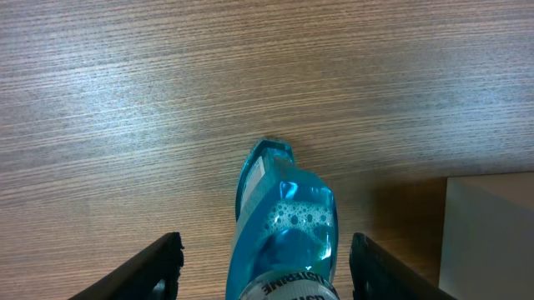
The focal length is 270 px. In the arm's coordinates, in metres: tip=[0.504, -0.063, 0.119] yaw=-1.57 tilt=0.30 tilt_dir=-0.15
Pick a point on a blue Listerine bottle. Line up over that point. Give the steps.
Blue Listerine bottle: at (284, 245)
Going straight down, the gripper lands at: (264, 246)
Offset right in the picture ≈ 0.007 m
Offset up in the picture ≈ 0.004 m
Picture right, in the arm's axes = (cos(yaw), sin(yaw)) = (cos(-1.57), sin(-1.57)) = (0.001, -1.000)
Picture up, in the arm's axes = (-sin(yaw), cos(yaw)) = (1.000, 0.001)
Move = offset right · picture right + offset up · picture up = 0.007 · (0.001, -1.000) + 0.004 · (1.000, 0.001) = (0.004, -0.007) m
Target = tip + move = (0.504, -0.063) + (0.004, -0.007) = (0.508, -0.070) m
Distance to move = √(0.004² + (-0.007)²) = 0.008 m
Lined up to begin with (within 0.02 m)? 0.008 < 0.02, so yes
